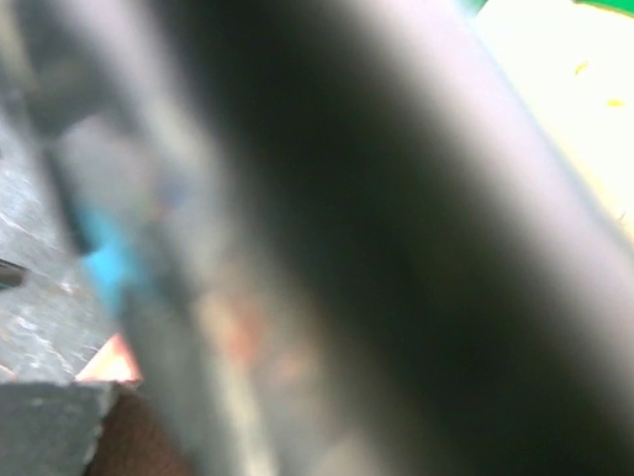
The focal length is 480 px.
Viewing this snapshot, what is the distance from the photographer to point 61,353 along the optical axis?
308 millimetres

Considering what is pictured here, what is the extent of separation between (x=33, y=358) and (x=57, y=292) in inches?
1.71

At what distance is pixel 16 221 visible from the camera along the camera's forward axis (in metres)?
0.349

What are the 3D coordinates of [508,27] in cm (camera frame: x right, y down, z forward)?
(13.1, -14.4, 32.3)

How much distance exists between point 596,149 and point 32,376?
382 millimetres

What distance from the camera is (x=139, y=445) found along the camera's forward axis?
0.139 ft

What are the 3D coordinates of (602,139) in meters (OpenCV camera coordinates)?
(0.179, -0.061, 0.298)

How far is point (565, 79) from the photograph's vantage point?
316mm

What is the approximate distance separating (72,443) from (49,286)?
0.338 m

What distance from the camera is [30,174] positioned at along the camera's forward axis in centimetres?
36.3

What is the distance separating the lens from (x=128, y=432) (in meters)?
0.040

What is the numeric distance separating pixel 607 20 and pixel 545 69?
53 millimetres

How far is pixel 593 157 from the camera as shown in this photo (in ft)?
0.965

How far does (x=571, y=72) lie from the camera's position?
317 mm

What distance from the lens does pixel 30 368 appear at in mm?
307

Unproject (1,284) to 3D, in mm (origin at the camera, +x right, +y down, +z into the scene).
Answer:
(-160, 24, 243)
